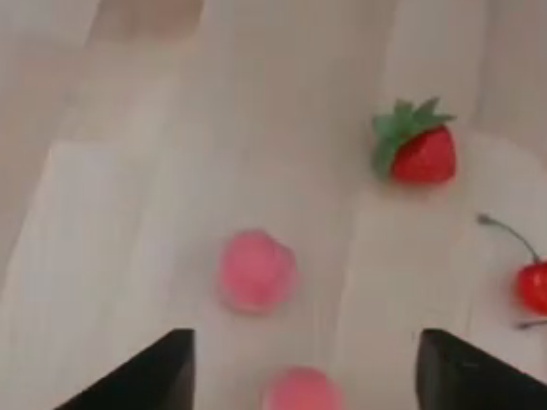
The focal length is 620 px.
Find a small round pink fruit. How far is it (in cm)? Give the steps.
Location: (258, 267)
Edges: (244, 310), (269, 234)
Apparent size = √((269 − 244)² + (310 − 234)²) = 80 px
Physical size ≈ 3.3 cm
Depth = focal length × physical size / apparent size = 620 × 3.3 / 80 = 25.6 cm
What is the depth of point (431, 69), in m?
0.305
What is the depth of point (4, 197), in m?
0.264
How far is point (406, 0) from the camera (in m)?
0.314
